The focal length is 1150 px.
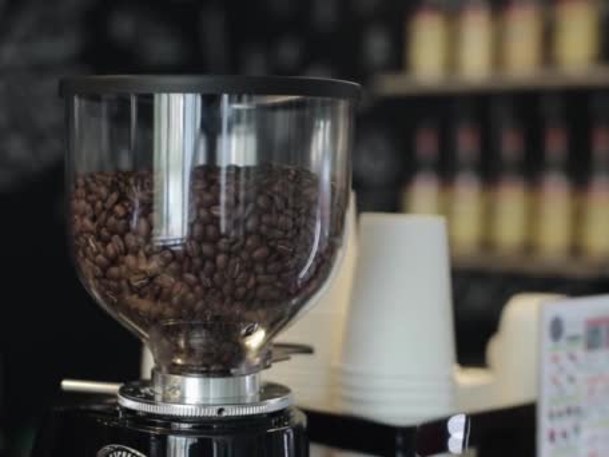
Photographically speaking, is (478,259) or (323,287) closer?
(323,287)

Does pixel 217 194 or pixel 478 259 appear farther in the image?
pixel 478 259

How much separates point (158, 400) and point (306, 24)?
138 inches

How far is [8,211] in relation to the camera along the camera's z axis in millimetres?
3669

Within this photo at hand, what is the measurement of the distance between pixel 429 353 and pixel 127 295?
32cm

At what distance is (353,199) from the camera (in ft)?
3.96

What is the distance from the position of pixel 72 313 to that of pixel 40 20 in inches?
37.6

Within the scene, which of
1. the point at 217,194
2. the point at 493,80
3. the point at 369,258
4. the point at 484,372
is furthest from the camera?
the point at 493,80

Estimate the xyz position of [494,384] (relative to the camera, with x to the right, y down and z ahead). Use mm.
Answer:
(214, 175, 1289)

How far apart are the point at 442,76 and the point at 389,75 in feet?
0.89

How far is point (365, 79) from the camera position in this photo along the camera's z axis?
4.22 metres

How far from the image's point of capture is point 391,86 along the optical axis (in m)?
3.90

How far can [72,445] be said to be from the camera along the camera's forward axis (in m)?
0.97

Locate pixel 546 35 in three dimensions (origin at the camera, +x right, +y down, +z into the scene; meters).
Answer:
(0.76, -0.61, 3.60)

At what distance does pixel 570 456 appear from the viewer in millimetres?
1170

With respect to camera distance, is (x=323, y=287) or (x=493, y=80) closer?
(x=323, y=287)

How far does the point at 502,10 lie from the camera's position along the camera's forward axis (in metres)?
3.73

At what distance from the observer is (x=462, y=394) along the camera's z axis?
1230 mm

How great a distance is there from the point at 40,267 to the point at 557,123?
1.72m

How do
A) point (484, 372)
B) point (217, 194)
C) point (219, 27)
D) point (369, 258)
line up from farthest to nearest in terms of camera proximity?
1. point (219, 27)
2. point (484, 372)
3. point (369, 258)
4. point (217, 194)

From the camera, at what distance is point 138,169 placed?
3.06 feet

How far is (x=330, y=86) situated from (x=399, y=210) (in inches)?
125

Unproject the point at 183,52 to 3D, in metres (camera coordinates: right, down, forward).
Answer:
(-0.43, -0.63, 4.14)
